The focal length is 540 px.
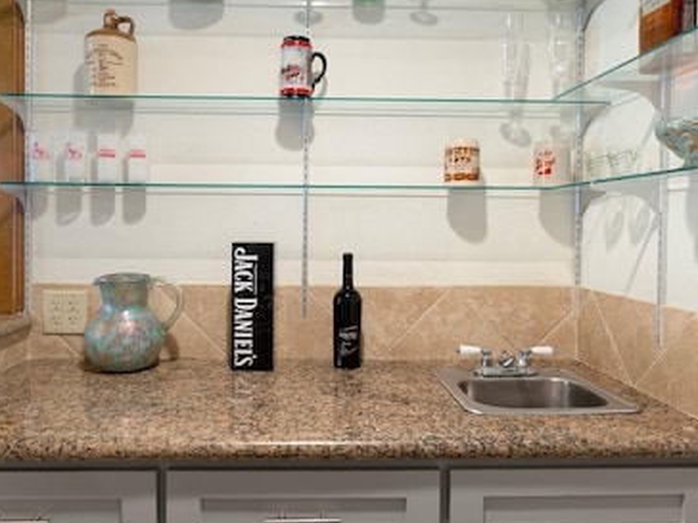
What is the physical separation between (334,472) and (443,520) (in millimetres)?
224

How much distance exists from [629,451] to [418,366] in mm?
635

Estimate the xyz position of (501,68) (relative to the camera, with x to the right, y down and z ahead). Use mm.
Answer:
(456, -587, 1616)

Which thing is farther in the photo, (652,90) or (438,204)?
(438,204)

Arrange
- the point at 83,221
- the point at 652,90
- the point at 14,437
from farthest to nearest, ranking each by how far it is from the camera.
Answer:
1. the point at 83,221
2. the point at 652,90
3. the point at 14,437

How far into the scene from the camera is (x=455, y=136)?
63.9 inches

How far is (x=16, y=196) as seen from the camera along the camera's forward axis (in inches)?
59.3

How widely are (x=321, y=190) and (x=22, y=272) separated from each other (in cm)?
91

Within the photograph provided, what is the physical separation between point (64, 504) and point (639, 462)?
1072mm

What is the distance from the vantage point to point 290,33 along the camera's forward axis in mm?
1574

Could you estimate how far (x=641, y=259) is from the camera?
135 centimetres

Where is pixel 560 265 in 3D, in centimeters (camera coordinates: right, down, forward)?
(64, 1, 167)

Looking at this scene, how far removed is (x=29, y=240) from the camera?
1542 millimetres

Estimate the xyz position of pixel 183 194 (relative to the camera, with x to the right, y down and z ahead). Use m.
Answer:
(-0.50, -0.20, 1.58)

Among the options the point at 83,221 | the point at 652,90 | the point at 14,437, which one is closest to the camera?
the point at 14,437

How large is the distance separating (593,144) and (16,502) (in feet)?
5.40

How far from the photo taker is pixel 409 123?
63.6 inches

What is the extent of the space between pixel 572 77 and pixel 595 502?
1.18 metres

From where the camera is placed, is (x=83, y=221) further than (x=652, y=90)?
Yes

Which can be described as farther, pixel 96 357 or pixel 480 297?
pixel 480 297

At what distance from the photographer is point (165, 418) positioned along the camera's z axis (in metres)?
1.08

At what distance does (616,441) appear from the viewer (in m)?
1.03

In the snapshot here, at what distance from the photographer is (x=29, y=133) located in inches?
59.0
